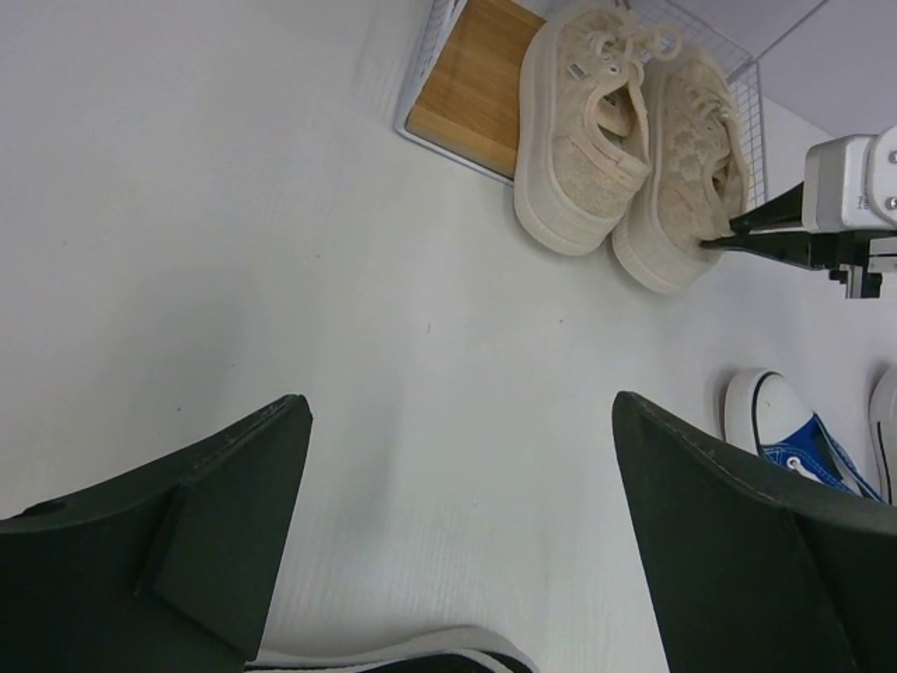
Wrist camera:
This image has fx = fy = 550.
[request] With respect to the gripper's fingertips, which is closer: the white sole seen at <571, 232> or the beige shoe seen at <695, 189>?
[reply] The white sole.
[request] Of the black-and-white sneaker seen at <456, 651> and the blue shoe seen at <771, 424>, which is farther away from the fingertips on the gripper?
[reply] The blue shoe.
